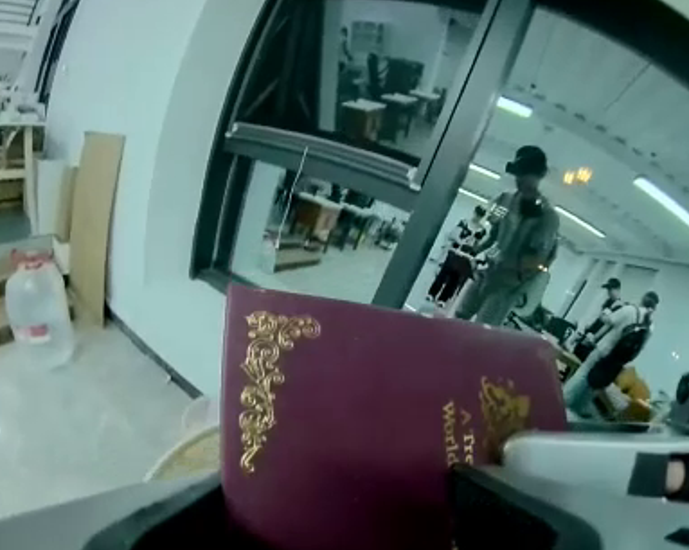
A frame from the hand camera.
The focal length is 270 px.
camera to the spot at pixel column 162, row 209 distance pls
[m] Format: JSON
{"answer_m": 1.006}
camera to the spot at pixel column 310, row 94 distance pls
[m] Format: JSON
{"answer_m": 0.982}
camera to the spot at pixel column 110, row 229 distance pls
[m] Format: JSON
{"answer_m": 1.125}
camera to the cover at column 364, row 484 distance pls
[m] Format: JSON
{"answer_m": 0.078}
camera to the spot at pixel column 290, row 410 distance pls
[m] Format: JSON
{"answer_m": 0.084}
camera to the spot at pixel column 448, row 401 distance pls
[m] Format: JSON
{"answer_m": 0.101}
Estimate the camera's range to the spot at pixel column 128, row 299. [m] Format: JSON
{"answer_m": 1.128}
